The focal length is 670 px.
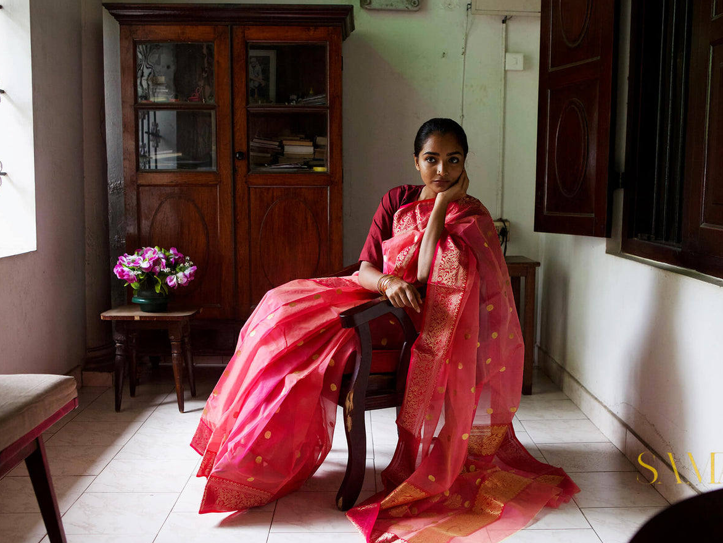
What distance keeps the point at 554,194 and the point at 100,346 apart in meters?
2.73

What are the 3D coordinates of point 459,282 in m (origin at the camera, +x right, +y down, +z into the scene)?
(0.34, 0.04, 2.28)

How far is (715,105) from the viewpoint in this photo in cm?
218

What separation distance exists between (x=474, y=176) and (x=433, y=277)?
215cm

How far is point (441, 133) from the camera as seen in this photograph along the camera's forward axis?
95.4 inches

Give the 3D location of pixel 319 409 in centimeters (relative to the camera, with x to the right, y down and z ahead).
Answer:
(-15, 48, 233)

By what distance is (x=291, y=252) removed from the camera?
3.80m

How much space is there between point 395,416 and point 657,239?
150cm

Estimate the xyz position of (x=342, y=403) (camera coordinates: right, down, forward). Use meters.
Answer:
(-0.06, 0.45, 2.32)

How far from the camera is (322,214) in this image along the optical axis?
3.76 metres

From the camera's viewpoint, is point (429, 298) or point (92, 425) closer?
point (429, 298)

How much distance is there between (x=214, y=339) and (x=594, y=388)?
209 cm

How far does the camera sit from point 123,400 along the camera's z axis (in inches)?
142

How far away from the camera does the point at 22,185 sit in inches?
131

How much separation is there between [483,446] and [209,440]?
3.31 ft

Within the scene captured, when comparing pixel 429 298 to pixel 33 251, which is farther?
pixel 33 251

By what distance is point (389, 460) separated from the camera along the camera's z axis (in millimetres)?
2756

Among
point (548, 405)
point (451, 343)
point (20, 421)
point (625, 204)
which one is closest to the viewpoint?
point (20, 421)

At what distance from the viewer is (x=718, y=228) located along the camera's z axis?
2.11 metres

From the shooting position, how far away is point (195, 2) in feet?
13.6

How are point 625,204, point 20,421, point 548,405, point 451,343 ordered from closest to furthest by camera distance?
point 20,421 → point 451,343 → point 625,204 → point 548,405

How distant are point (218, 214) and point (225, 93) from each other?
660mm
